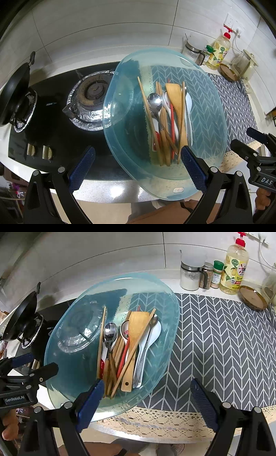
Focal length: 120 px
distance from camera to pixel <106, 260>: 412 mm.
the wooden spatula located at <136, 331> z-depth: 290 mm.
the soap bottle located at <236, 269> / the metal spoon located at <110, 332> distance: 451 mm.
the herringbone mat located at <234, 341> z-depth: 258 mm.
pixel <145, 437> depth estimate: 196 mm.
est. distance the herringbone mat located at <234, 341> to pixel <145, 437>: 326 mm.
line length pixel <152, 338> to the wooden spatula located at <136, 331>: 41 mm.
